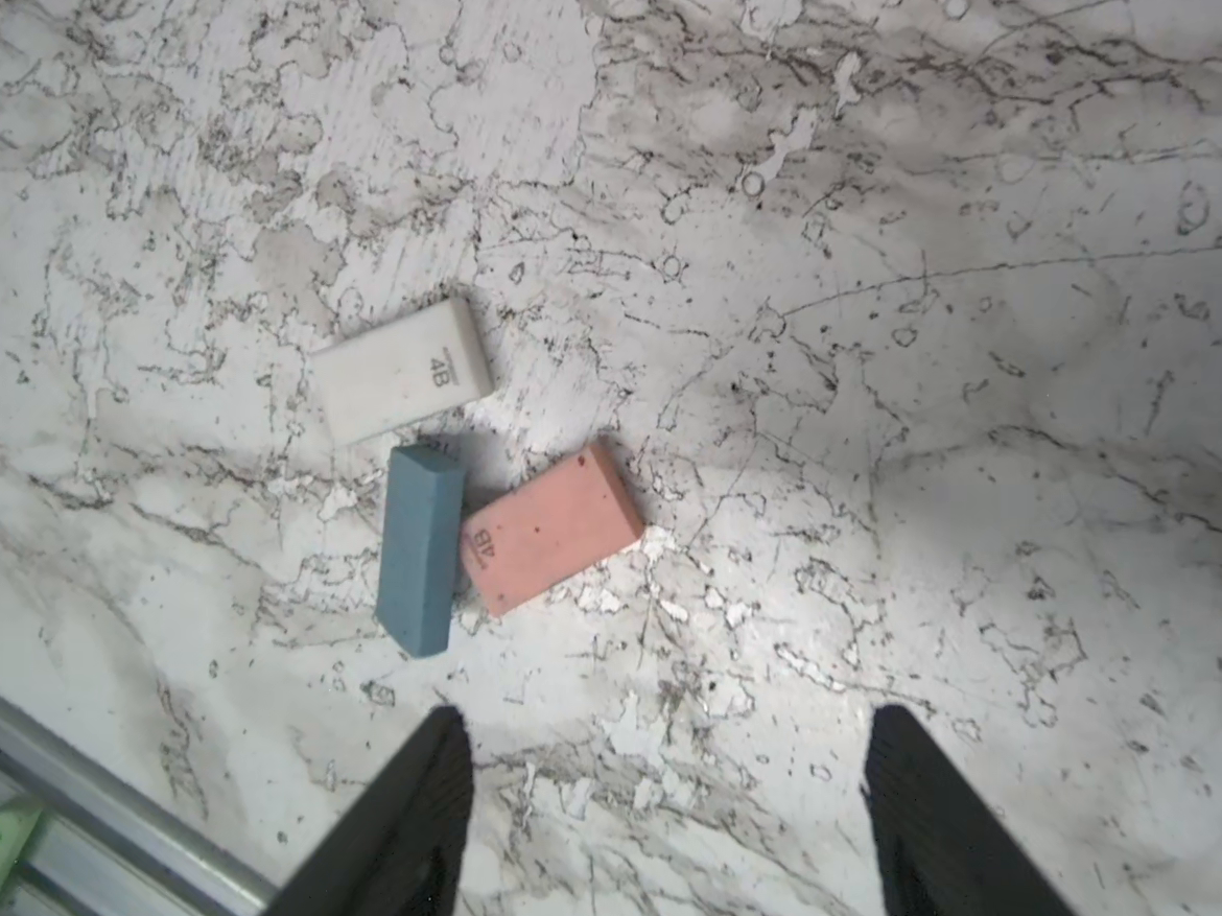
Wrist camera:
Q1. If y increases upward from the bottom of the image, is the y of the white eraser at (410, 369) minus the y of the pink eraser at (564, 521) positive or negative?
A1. Positive

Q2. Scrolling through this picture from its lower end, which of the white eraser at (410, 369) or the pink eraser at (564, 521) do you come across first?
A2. The pink eraser

